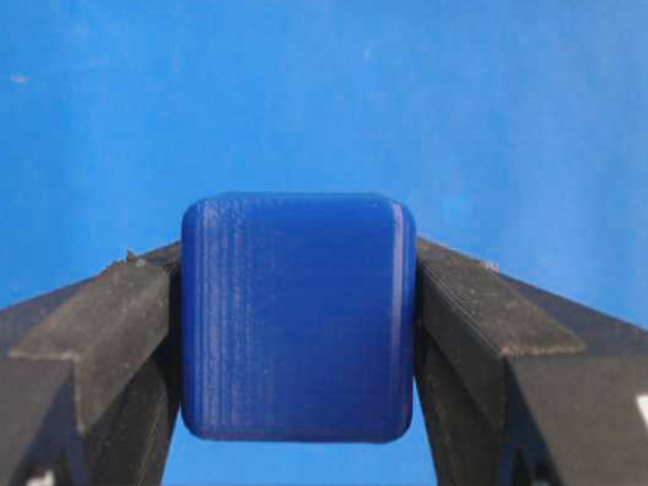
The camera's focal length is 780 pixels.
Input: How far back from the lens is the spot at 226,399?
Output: 12 centimeters
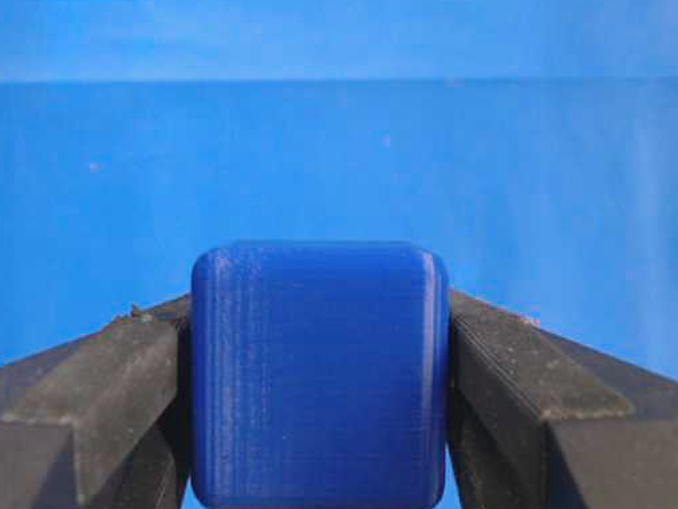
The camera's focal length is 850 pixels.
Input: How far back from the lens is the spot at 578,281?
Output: 38 centimeters
